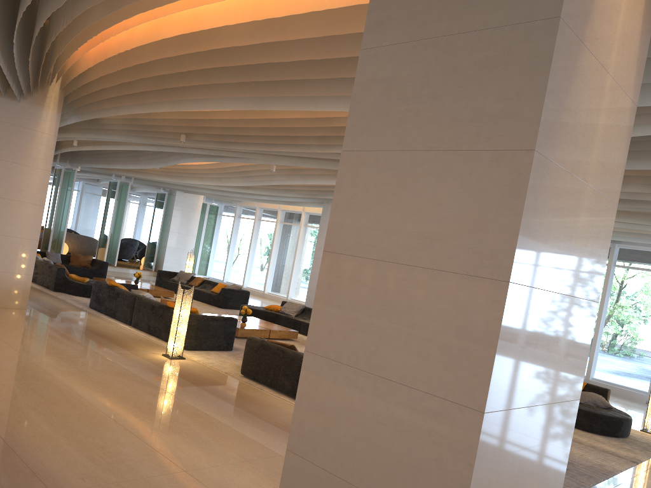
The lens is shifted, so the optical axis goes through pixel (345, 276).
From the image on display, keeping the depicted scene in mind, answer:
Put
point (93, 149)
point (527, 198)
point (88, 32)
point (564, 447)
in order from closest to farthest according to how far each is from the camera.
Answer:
point (527, 198)
point (564, 447)
point (88, 32)
point (93, 149)

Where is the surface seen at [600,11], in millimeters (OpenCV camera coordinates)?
(1321, -1374, 2916)

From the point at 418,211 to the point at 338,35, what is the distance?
311 centimetres

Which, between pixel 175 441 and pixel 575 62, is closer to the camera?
pixel 575 62

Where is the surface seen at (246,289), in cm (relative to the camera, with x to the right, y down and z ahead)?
(-393, 52, 2259)

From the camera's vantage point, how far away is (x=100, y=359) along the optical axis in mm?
7456

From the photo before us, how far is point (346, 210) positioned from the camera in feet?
11.1

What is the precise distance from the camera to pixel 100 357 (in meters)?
7.56

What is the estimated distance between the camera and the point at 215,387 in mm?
7091

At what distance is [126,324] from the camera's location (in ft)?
34.0

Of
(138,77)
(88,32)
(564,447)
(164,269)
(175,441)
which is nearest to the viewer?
(564,447)

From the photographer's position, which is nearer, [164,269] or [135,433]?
[135,433]

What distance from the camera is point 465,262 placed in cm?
279

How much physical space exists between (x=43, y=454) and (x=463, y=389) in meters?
3.31

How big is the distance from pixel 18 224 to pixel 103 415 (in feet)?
19.7

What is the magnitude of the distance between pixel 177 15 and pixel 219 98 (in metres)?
1.34

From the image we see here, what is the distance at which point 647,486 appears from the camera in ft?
20.7

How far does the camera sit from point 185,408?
6.02 m

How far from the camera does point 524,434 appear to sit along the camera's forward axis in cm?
301

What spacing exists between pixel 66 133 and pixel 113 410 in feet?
30.6

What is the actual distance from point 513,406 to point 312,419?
119cm

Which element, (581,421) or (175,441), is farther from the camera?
(581,421)

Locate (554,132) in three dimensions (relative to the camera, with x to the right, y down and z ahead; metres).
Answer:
(1.01, -0.70, 2.74)
